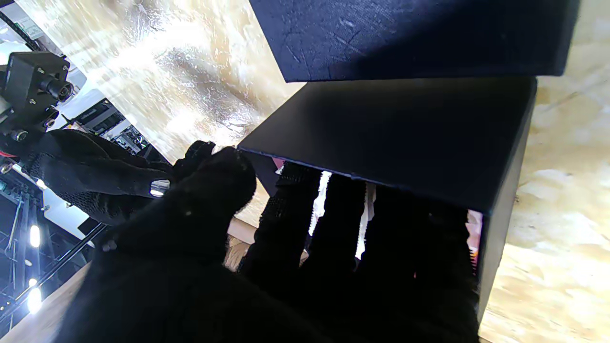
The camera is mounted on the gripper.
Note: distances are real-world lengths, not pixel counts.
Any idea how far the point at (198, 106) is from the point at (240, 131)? about 3.0 inches
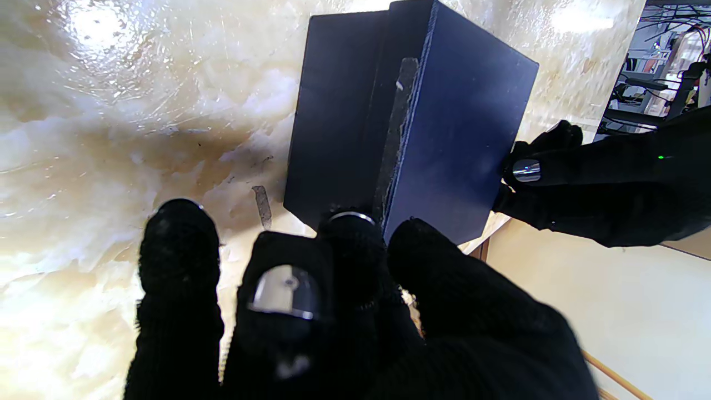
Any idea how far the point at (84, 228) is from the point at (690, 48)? about 72.1 inches
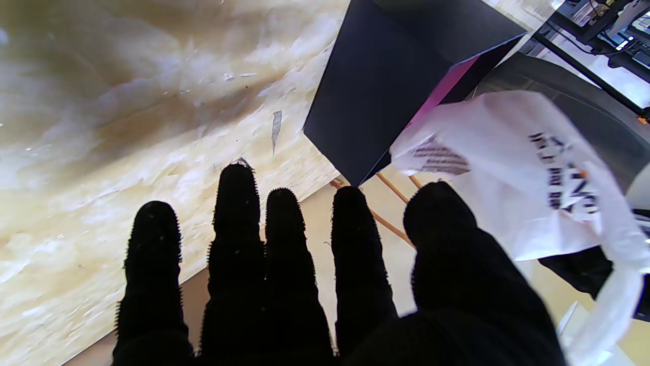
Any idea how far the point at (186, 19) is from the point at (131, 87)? about 1.5 inches
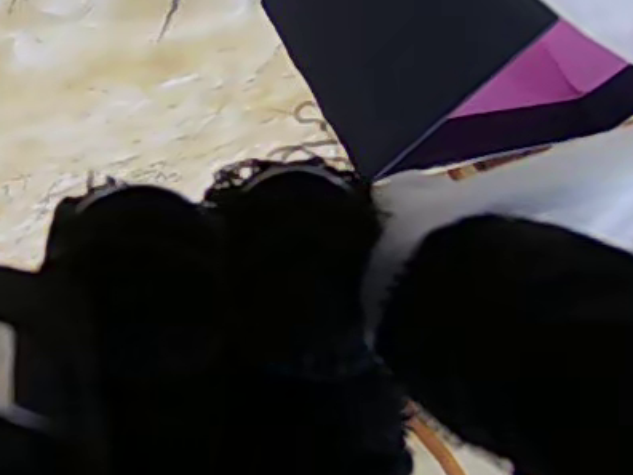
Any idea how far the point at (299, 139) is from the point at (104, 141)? about 5.0 inches
